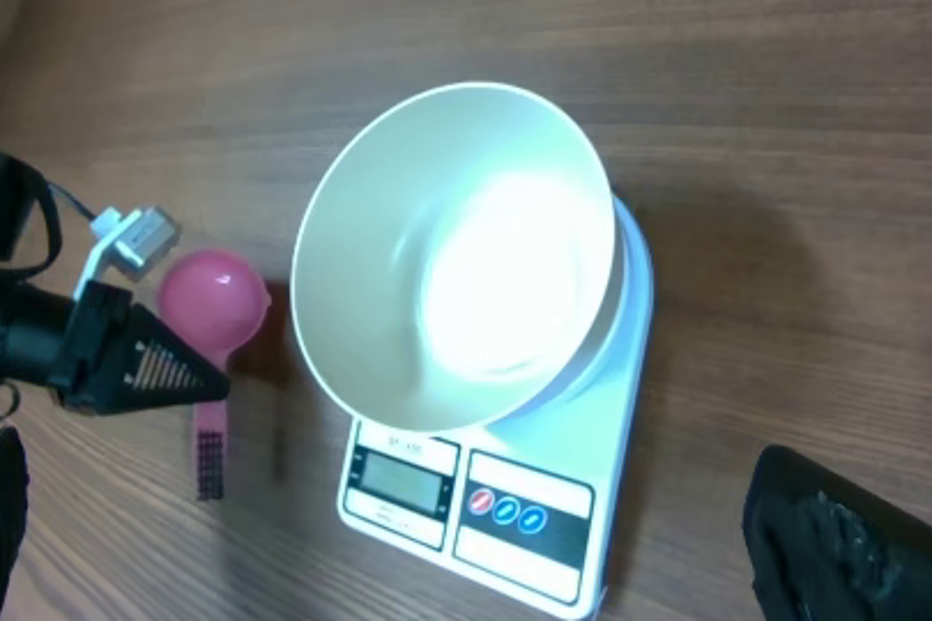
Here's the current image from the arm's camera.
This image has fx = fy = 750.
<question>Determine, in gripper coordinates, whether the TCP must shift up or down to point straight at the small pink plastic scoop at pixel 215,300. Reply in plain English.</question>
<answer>In the end effector's frame, the vertical direction toward the small pink plastic scoop at pixel 215,300 is down.</answer>
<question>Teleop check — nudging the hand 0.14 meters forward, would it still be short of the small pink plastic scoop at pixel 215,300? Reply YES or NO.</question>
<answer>YES</answer>
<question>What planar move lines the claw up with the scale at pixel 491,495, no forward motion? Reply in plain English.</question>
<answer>Lining the jaws up with the scale at pixel 491,495 requires a translation of 0.050 meters right and 0.216 meters down.</answer>
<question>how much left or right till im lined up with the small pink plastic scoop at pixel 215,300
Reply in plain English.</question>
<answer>The side offset from the fingertips to the small pink plastic scoop at pixel 215,300 works out to 0.114 meters left.</answer>
